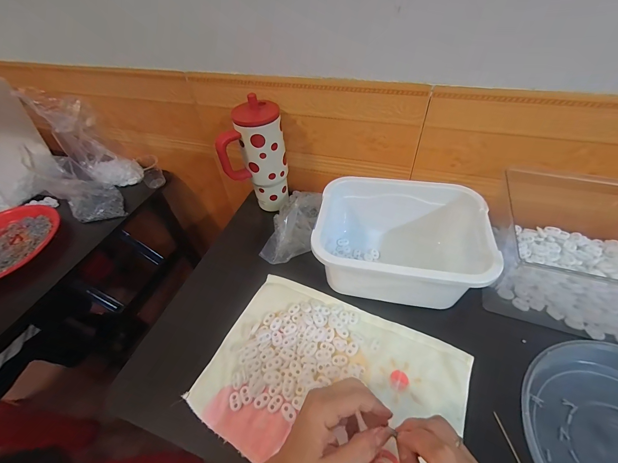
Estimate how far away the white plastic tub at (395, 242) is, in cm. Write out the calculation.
Endpoints: (310, 238), (503, 257)
True size ≈ 32.1 cm
Apparent size = √((503 − 310)² + (257 − 238)²) = 194 px
Focal length ≈ 270 px
Distance = focal length × true size ÷ apparent size = 270 × 32.1 ÷ 194 = 44.7 cm
